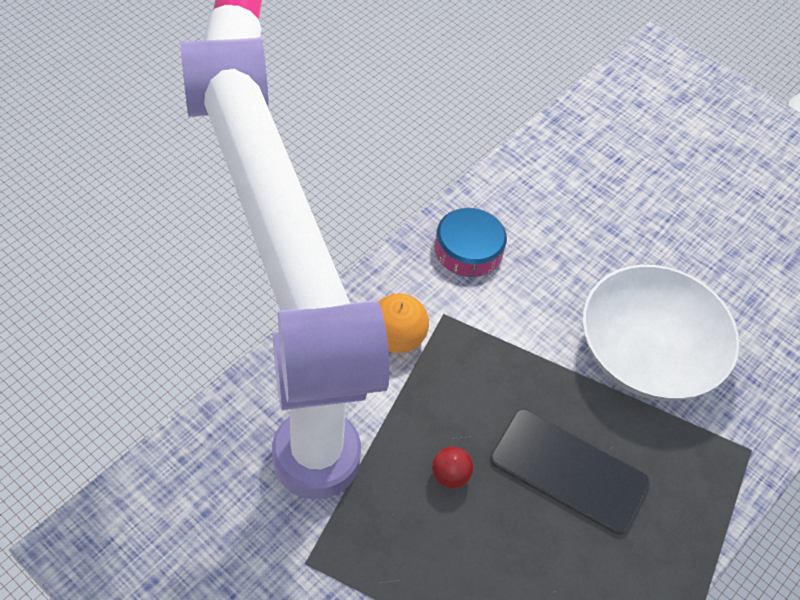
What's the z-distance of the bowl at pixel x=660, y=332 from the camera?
Its depth is about 47.9in.
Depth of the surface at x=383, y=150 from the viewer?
The surface at x=383, y=150 sits about 87.0in away.
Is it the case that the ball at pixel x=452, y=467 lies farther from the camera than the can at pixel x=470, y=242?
no
